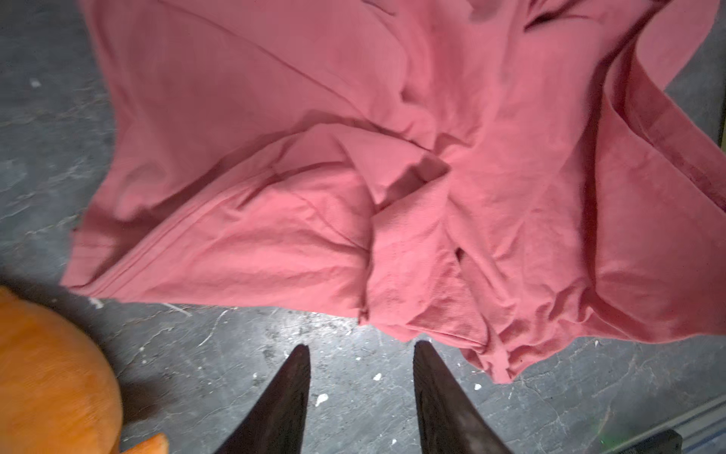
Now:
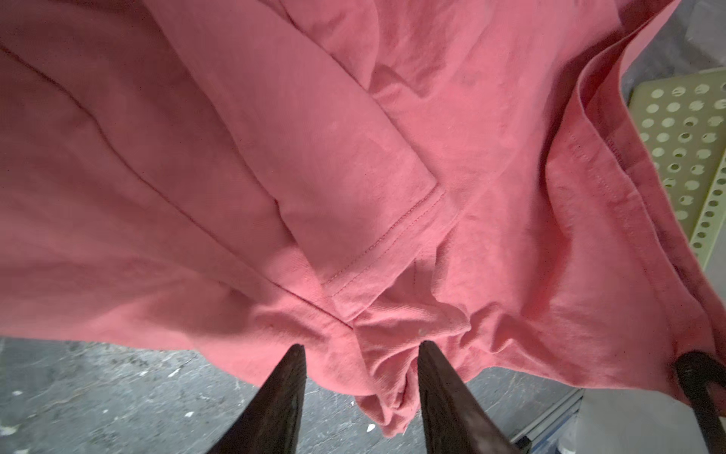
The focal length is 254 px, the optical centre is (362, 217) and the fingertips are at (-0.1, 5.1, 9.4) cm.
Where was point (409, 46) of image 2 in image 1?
[456, 117]
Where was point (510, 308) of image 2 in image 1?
[588, 282]
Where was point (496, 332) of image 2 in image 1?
[580, 305]
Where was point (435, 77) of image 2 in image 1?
[477, 132]
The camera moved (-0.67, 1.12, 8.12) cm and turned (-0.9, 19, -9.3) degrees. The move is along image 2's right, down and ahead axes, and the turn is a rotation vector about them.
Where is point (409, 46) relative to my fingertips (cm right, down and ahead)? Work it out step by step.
Same point in image 1: (456, 117)
Lens distortion: small
Corrected for the turn = (456, 117) rotated by (0.9, -19, 9.3) degrees = (382, 129)
Shift in y = 129 - 46 = 83 px
Pixels from centre = 129 - 217 = -88 px
Depth = (focal length × move down - pixels from centre × move ahead) / shift = (254 × 1.12 - (-88) × 8.12) / 83 = (284.48 - (-714.56)) / 83 = 999.04 / 83 = 12.0 cm
Right of the camera ≈ 2.2 cm
Down from the camera ≈ -7.6 cm
From the fingertips = (right, down, depth) - fingertips = (2.2, -7.6, 12.0) - (-0.1, 5.1, 9.4) = (2.3, -12.7, 2.6) cm
Is that point where the fingertips would close? no
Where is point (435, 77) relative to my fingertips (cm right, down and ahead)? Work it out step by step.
Same point in image 1: (477, 132)
Lens distortion: small
Corrected for the turn = (477, 132) rotated by (0.9, -19, 9.3) degrees = (398, 147)
Shift in y = 147 - 77 = 70 px
Pixels from centre = 147 - 217 = -70 px
Depth = (focal length × move down - pixels from centre × move ahead) / shift = (254 × 1.12 - (-70) × 8.12) / 70 = (284.48 - (-568.4)) / 70 = 852.88 / 70 = 12.2 cm
Right of the camera ≈ 3.5 cm
Down from the camera ≈ -6.3 cm
From the fingertips = (right, down, depth) - fingertips = (3.5, -6.3, 12.2) - (-0.1, 5.1, 9.4) = (3.6, -11.4, 2.8) cm
Is that point where the fingertips would close? no
